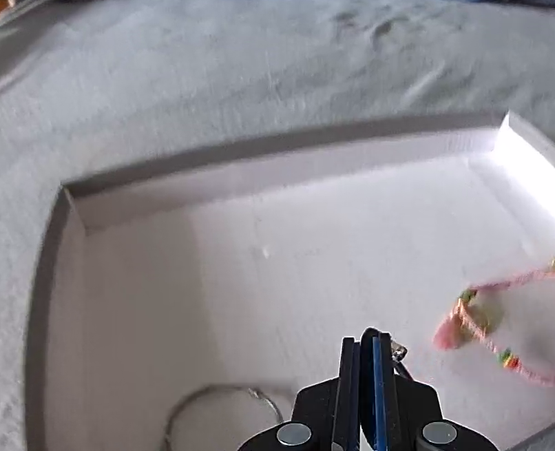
Query: What depth would a depth sensor at the camera report for the spot at pixel <386, 258> in cm? Roughly is fine.
Result: 21
Query: farther from camera: the spot at pixel <476, 5> or the spot at pixel <536, 288>?
Result: spot at pixel <476, 5>
Query: Roughly how far is the spot at pixel <378, 171> from the spot at pixel <223, 46> in the actual scene in cm? Roughly is fine.
Result: 27
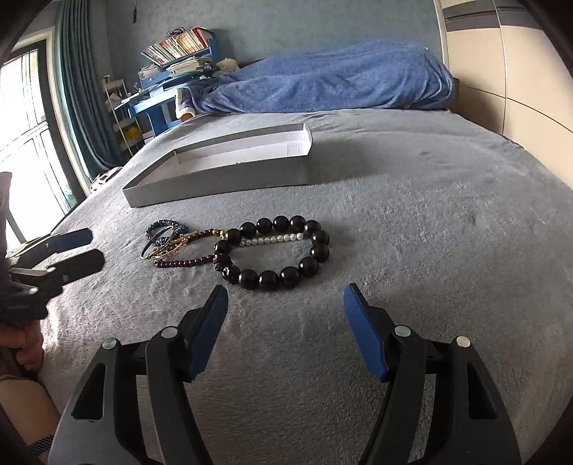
Query: What depth would a depth sensor at the camera report for the spot at pixel <171, 126> in cm? Roughly is fine.
Result: 167
Query: farther from camera: the spot at pixel <196, 391> or the spot at pixel <429, 192>?
Result: spot at pixel <429, 192>
Query: Roughly how far is the spot at pixel <146, 98> from the spot at pixel <429, 192> in the actual scene in cm? Roughly is fine.
Result: 188
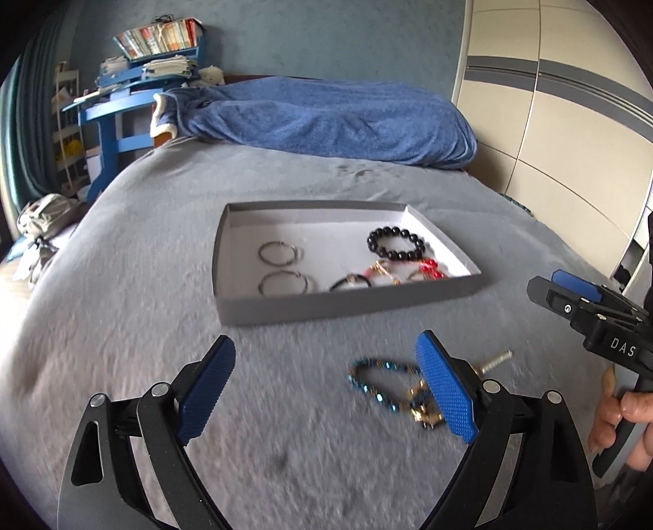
Query: What depth would a depth sensor at the camera report for the spot at pixel <526, 345> in cm? Roughly is fine.
Result: 22
Query: farther from camera: the spot at pixel <498, 201> or the spot at pixel <121, 306>?
Result: spot at pixel <498, 201>
Query: Roughly how far is the spot at pixel <486, 228> from the spot at pixel <384, 476> in the actual scene in cm? Roughly is fine.
Result: 54
